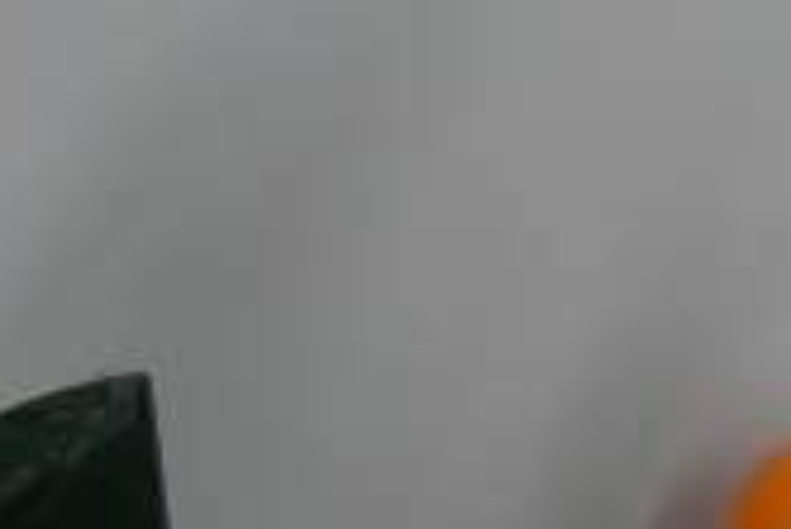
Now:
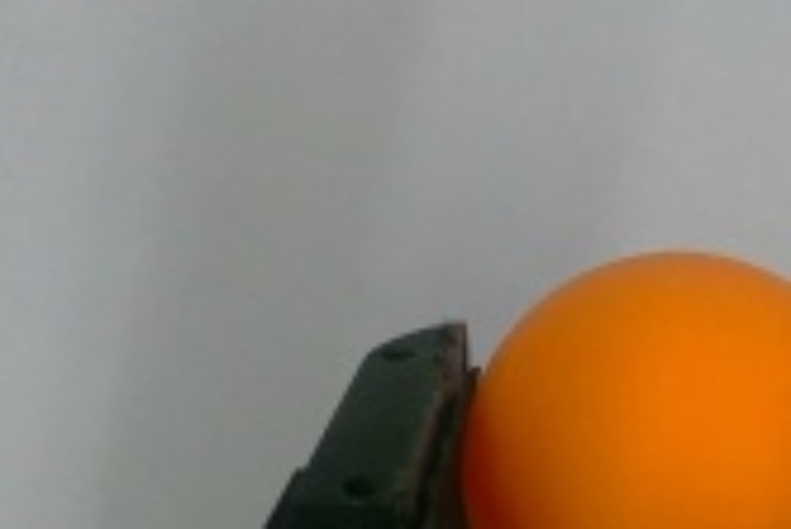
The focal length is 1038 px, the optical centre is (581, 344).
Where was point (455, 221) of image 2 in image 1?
[698, 458]
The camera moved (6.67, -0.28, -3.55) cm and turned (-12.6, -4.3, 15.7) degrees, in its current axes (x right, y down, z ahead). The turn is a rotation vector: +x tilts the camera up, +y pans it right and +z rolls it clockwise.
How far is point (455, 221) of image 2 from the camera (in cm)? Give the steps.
In image 1: (698, 458)
Lens distortion: small
Without the rotation = (698, 458) rotated by (12.6, 4.3, -15.7) degrees = (773, 184)
Disparity in x = 773 - 455 = 318 px
Pixels from centre = 773 - 581 = 192 px
Depth = (focal length * move right - pixels from centre * move ahead) / disparity = (1038 * 6.67 - 192 * (-3.55)) / 318 = (6923.46 - (-681.6)) / 318 = 7605.06 / 318 = 23.9 cm
